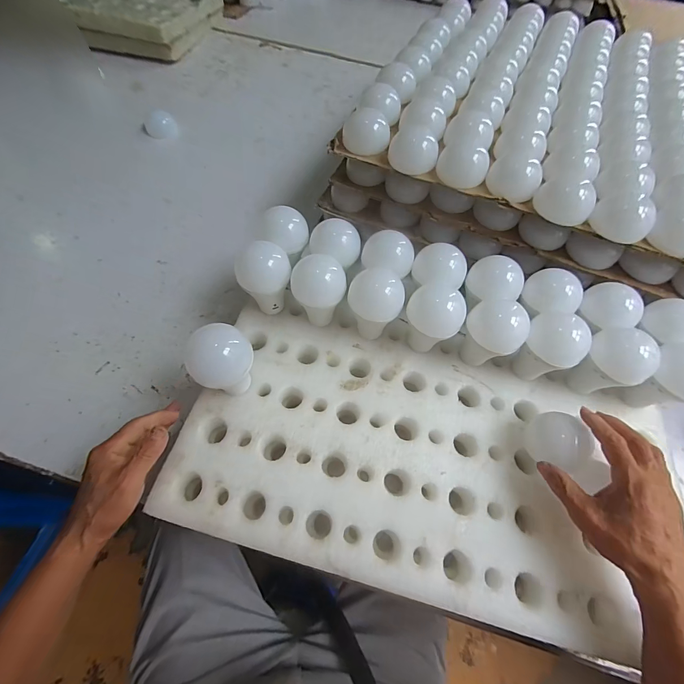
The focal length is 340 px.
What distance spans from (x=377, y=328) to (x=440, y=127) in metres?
0.31

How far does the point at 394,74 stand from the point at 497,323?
446 millimetres

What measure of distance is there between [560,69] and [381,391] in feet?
2.08

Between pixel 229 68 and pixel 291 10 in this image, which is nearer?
pixel 229 68

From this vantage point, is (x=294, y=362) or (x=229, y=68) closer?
(x=294, y=362)

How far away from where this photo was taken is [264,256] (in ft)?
1.34

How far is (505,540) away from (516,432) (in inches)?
4.59

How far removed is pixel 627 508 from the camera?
0.30 metres

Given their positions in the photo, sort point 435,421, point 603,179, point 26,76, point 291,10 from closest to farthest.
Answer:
point 435,421, point 603,179, point 26,76, point 291,10

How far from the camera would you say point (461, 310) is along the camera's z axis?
392mm

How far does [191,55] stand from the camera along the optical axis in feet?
3.36

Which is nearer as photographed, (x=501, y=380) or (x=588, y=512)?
(x=588, y=512)

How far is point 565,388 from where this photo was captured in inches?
17.47

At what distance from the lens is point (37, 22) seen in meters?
0.90

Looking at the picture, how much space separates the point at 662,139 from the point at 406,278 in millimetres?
440

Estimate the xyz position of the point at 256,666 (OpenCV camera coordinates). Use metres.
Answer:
(-0.107, 0.403, 0.429)

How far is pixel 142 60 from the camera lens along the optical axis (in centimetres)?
95.7

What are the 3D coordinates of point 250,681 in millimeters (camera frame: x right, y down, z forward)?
(-111, 411, 417)

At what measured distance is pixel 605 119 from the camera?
519 mm

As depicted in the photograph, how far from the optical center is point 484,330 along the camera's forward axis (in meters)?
0.39

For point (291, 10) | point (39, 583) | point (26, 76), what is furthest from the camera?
point (291, 10)

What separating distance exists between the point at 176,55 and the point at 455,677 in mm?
1871

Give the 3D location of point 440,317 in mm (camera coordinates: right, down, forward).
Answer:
(111, -27, 388)
